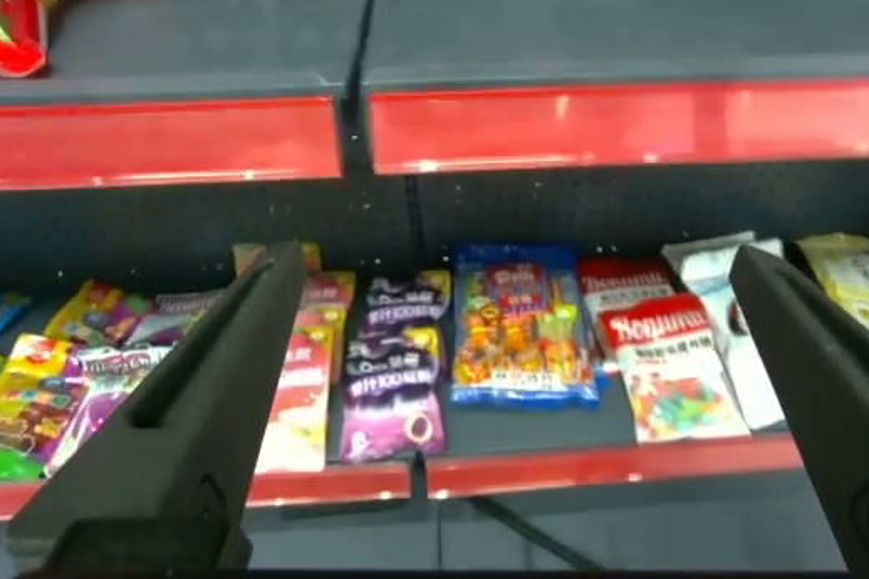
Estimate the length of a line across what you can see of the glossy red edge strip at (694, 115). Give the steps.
True span ≈ 4.0 cm
Endpoints: (693, 83), (696, 162)
Span in pixels = sqrt((696 - 693)^2 + (162 - 83)^2) = 79 px
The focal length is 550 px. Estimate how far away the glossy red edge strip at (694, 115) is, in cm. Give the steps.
Depth = focal length * true span / span in pixels = 550 * 4.0 / 79 = 27.8 cm
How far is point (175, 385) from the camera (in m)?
0.09
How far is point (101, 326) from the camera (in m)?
0.70
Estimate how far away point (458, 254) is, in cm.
72.6
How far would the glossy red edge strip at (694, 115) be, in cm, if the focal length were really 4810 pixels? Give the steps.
Depth = focal length * true span / span in pixels = 4810 * 4.0 / 79 = 243.5 cm
